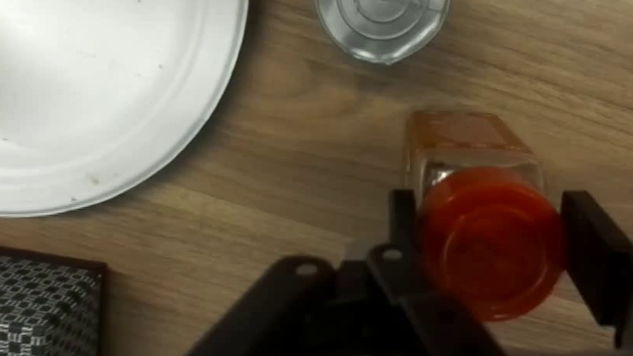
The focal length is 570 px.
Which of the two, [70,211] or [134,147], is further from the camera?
[70,211]

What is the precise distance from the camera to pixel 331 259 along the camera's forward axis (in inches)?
11.17

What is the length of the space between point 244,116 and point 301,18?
5.2 centimetres

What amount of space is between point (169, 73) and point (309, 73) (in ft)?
0.196

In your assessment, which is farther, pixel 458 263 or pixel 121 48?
pixel 121 48

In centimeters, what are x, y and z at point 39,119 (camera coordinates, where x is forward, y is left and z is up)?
(27.3, 12.3, 2.7)

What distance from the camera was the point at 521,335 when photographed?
0.286 meters

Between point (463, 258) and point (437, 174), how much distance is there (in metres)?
0.030

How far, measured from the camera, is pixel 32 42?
263 mm

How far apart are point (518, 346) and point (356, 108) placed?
0.150m

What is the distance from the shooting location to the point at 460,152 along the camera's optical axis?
0.184m

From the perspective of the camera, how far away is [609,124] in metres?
0.247

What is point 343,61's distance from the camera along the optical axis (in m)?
0.252

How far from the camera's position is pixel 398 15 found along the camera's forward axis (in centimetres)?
18.2

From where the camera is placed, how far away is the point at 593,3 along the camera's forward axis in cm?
23.1

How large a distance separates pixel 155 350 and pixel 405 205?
20.7 cm

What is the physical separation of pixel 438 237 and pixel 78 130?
184 millimetres

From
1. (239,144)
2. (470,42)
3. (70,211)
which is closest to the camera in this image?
(470,42)

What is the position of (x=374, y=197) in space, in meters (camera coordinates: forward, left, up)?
(0.271, -0.028, -0.009)

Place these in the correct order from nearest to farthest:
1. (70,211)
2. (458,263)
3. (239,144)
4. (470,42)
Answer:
(458,263), (470,42), (239,144), (70,211)

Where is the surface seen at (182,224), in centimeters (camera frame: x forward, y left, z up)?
(28.6, 6.4, -2.2)

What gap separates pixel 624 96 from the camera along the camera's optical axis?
24.2 cm

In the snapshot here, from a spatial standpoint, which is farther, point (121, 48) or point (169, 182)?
point (169, 182)
